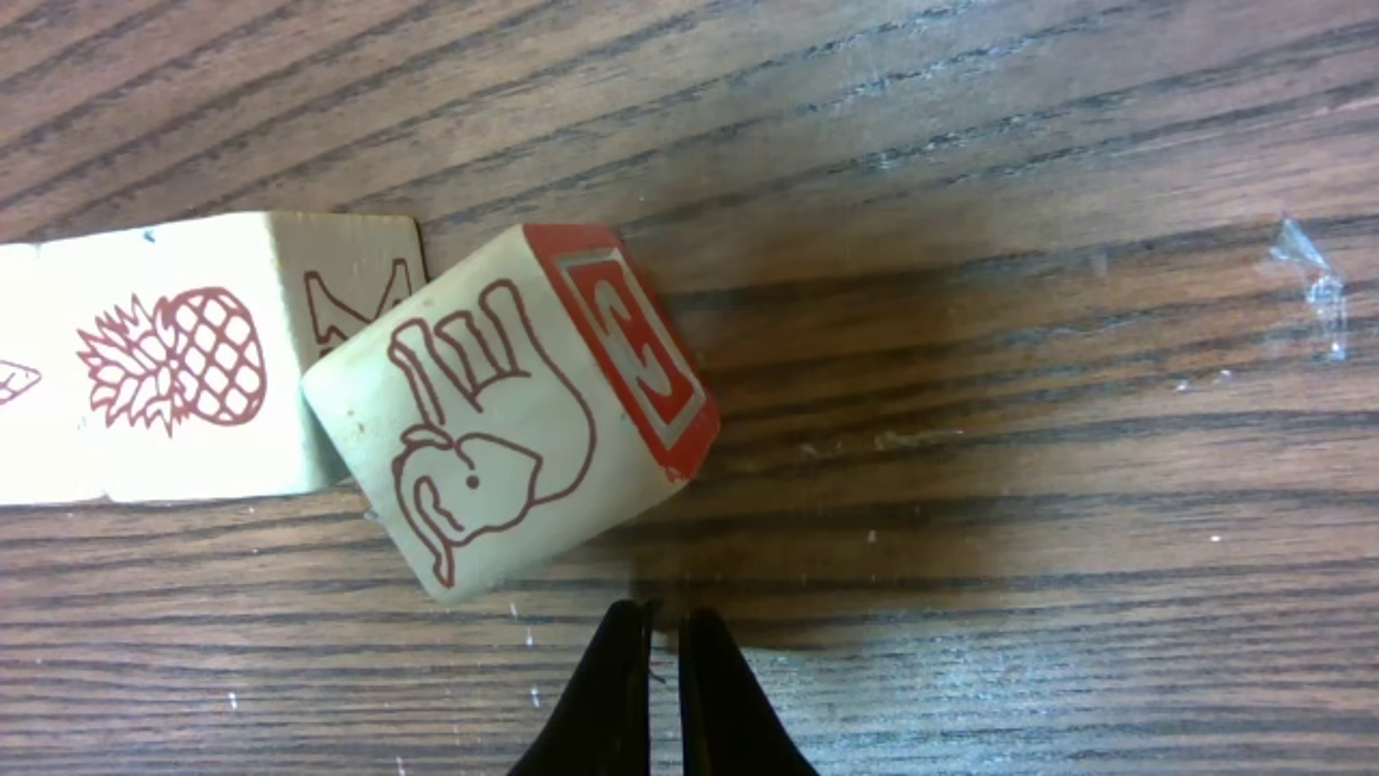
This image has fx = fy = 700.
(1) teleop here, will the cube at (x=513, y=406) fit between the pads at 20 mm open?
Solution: Nope.
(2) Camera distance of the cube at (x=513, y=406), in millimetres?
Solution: 67
